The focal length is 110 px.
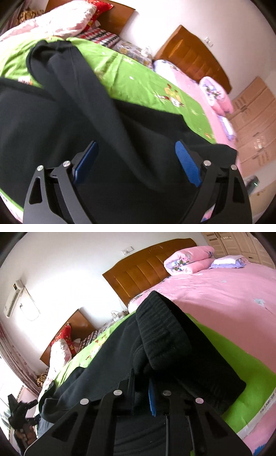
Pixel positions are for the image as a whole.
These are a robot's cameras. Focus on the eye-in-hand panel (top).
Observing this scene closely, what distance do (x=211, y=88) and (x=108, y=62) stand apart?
1527mm

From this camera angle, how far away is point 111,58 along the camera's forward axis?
1.101 ft

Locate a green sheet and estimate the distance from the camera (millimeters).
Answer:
(131, 81), 312 millimeters

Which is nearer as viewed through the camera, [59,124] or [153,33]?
[59,124]

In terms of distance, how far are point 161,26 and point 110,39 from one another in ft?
2.413

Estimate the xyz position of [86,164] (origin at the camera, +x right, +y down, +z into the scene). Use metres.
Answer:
(-0.044, 0.043, 0.076)

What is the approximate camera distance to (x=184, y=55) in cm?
123.6

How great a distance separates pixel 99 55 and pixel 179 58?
1.343 metres

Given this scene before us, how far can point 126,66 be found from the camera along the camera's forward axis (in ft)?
1.169

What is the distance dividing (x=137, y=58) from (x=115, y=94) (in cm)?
103.7

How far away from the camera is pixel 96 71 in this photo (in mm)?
250

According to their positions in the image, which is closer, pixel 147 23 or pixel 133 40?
pixel 147 23

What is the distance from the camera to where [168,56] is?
4.224ft

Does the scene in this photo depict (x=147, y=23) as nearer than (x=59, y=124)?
No

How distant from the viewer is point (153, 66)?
4.157 feet

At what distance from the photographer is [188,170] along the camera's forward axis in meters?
0.073

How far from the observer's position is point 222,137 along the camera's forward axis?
87.5cm

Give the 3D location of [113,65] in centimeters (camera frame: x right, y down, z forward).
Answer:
(-8.0, -15.9, 31.4)
